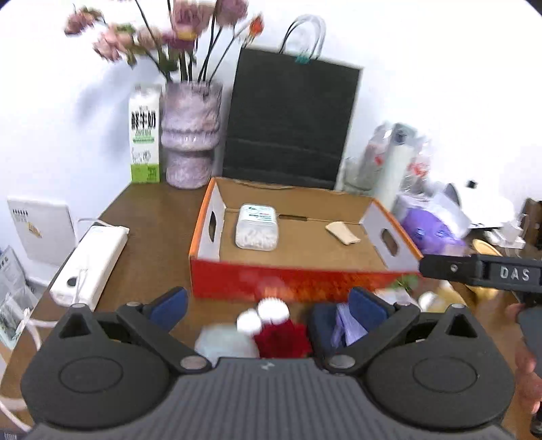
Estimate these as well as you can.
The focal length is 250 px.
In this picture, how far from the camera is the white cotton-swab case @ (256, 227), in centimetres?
39.1 cm.
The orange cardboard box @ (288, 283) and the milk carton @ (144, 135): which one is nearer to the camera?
The orange cardboard box.
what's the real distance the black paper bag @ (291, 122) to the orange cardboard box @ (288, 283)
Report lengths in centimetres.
33.9 cm.
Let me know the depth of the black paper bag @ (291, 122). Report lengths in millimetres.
484 mm.
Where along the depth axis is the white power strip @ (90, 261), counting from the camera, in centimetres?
27.8 cm.
